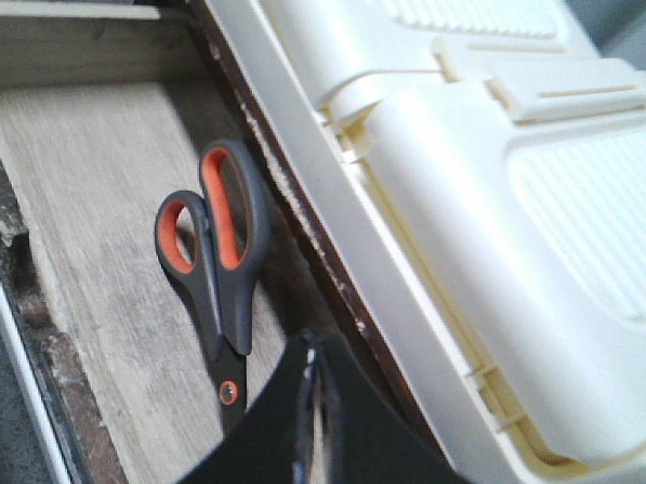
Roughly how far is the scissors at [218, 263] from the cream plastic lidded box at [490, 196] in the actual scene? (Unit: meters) 0.124
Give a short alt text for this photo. Scissors in an open drawer
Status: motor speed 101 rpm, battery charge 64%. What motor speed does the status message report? The motor speed is 101 rpm.
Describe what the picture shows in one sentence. A pair of dark-handled scissors with orange linings lies in a worn open drawer, next to white plastic lids, with a dark gripper at the bottom edge.
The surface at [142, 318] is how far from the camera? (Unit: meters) 0.254
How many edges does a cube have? Twelve edges
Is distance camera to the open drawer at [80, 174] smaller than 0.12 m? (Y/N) N
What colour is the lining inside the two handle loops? The lining is orange.
